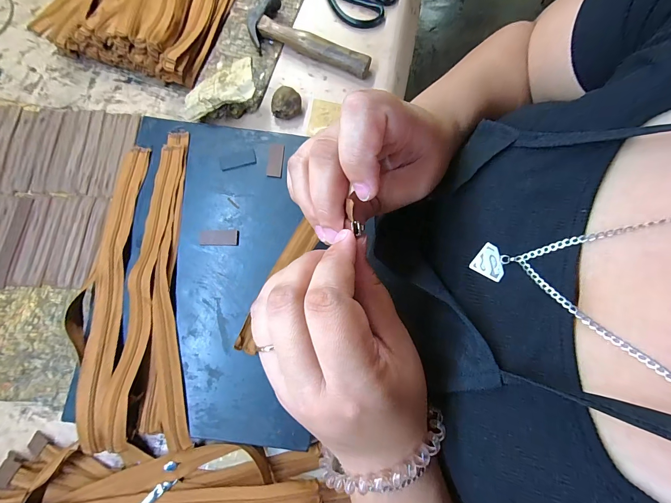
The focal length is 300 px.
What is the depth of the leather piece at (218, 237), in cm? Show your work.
Edge pixels: (199, 237), (238, 237)
Physical size ~ 5.2 cm
Size in pixels = 238 - 199 = 39 px
Distance = focal length * physical size / size in pixels = 300 * 5.2 / 39 = 40.0 cm
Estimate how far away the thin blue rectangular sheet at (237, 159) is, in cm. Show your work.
Edge pixels: (219, 164), (255, 155)
Physical size ~ 5.2 cm
Size in pixels = sqrt((255 - 219)**2 + (164 - 155)**2) = 37 px
Distance = focal length * physical size / size in pixels = 300 * 5.2 / 37 = 42.2 cm
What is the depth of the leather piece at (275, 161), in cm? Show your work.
Edge pixels: (277, 144), (273, 177)
Physical size ~ 4.7 cm
Size in pixels = sqrt((277 - 273)**2 + (177 - 144)**2) = 33 px
Distance = focal length * physical size / size in pixels = 300 * 4.7 / 33 = 42.7 cm
